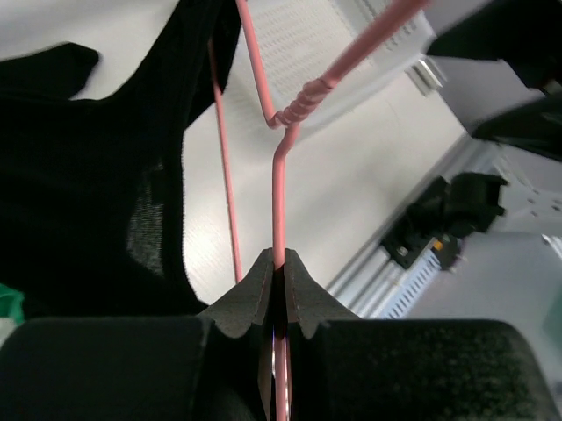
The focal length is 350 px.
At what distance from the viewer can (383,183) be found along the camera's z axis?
60.3cm

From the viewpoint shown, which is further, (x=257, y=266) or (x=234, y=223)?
(x=234, y=223)

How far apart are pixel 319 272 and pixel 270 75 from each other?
1.050 ft

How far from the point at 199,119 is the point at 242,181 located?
0.107m

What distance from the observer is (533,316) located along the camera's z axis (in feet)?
2.259

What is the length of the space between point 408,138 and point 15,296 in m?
0.638

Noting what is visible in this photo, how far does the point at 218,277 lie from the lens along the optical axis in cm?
45.9

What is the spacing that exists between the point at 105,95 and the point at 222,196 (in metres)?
0.201

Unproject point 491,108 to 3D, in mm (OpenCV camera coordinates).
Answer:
(440, -228, 721)

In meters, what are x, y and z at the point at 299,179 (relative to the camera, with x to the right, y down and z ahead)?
(0.026, -0.057, 0.538)

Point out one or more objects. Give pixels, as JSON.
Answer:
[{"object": "pink wire", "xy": [279, 202]}, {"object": "black cloth", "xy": [97, 167]}]

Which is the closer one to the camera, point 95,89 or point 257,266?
point 257,266

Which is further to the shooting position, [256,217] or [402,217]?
[402,217]

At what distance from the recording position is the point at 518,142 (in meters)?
0.223

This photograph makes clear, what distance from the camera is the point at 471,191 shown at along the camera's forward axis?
1.625 ft

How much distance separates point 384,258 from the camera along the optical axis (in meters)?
0.571

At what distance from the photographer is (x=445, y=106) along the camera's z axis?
28.07 inches

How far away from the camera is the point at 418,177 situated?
2.095ft
